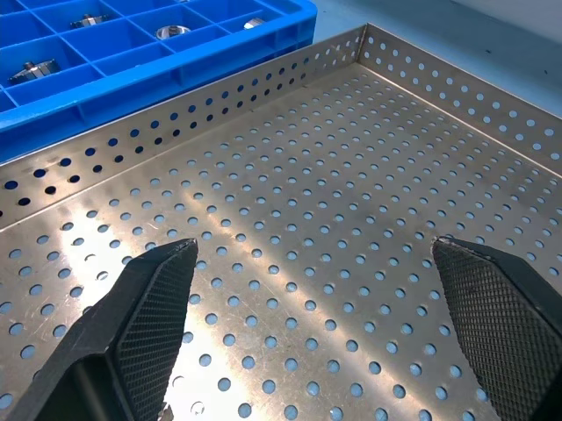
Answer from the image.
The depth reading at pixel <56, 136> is 21.9 centimeters.
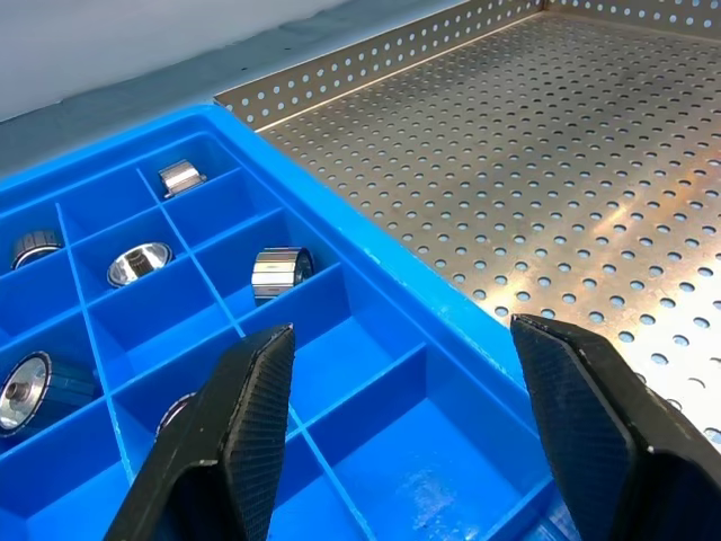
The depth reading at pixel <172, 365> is 17.1 centimeters.
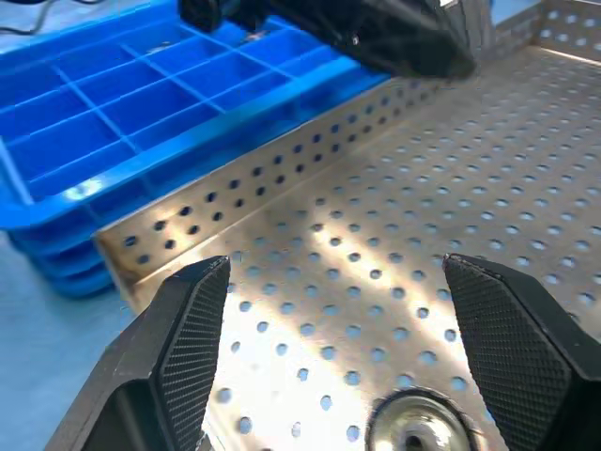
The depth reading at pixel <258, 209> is 23.9 centimeters.
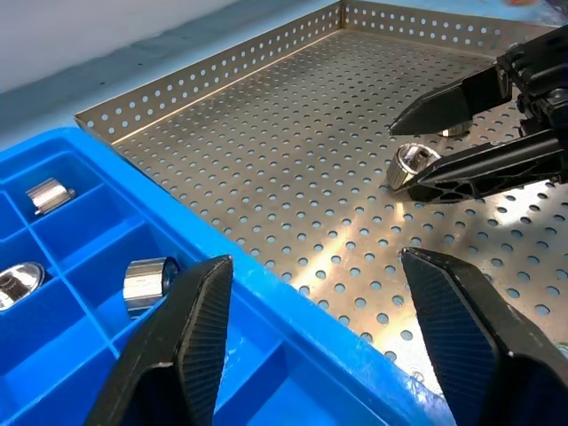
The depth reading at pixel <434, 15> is 43.8 centimeters.
